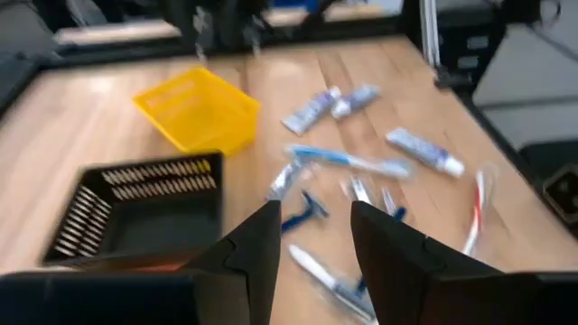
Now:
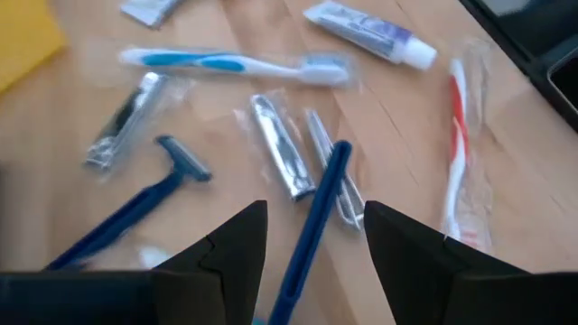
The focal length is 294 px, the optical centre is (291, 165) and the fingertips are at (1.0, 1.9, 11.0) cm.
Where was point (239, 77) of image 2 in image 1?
[345, 167]
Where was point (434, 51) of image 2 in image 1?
[463, 167]
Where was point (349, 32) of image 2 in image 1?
[412, 150]
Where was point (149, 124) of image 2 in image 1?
[296, 184]
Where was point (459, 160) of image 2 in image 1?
[474, 229]
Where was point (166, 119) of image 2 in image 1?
[305, 183]
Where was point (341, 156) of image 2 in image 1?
[400, 214]
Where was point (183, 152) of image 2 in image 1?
[315, 200]
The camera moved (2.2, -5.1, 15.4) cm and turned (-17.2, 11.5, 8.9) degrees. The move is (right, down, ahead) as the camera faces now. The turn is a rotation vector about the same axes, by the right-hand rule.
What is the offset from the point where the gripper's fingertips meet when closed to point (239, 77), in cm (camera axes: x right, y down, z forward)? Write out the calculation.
In image 1: (345, 167)
Lens distortion: small
With the camera's turn undone = (345, 167) rotated by (17.2, -11.5, -8.9) degrees = (279, 73)
Disparity in x = 279 - 239 = 40 px
Pixels from centre = 279 - 291 = -12 px
Depth = (focal length × move right - pixels from centre × move ahead) / disparity = (294 × 2.2 - (-12) × 15.4) / 40 = (646.8 - (-184.8)) / 40 = 831.6 / 40 = 20.8 cm
Right of the camera = (x - centre x) × depth / focal length = (239 - 291) × 20.8 / 294 = -3.7 cm
Down from the camera = (y - centre y) × depth / focal length = (77 - 165) × 20.8 / 294 = -6.2 cm
From the fingertips = (right, down, depth) - fingertips = (-3.7, -6.2, 20.8) - (1.0, 1.9, 11.0) = (-4.7, -8.1, 9.8) cm
If I closed now, would that point be between the fingertips? no
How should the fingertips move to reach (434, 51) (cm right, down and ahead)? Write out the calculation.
In image 1: (463, 167)
Lens distortion: small
With the camera's turn undone = (463, 167) rotated by (17.2, -11.5, -8.9) degrees = (390, 58)
Disparity in x = 390 - 434 = -44 px
Pixels from centre = 390 - 291 = 99 px
Depth = (focal length × move right - pixels from centre × move ahead) / disparity = (294 × 2.2 - 99 × 15.4) / (-44) = (646.8 - 1524.6) / (-44) = -877.8 / (-44) = 19.9 cm
Right of the camera ≈ 9.8 cm
Down from the camera ≈ -7.7 cm
From the fingertips = (right, down, depth) - fingertips = (9.8, -7.7, 19.9) - (1.0, 1.9, 11.0) = (8.8, -9.6, 8.9) cm
If I closed now, would that point be between the fingertips? no
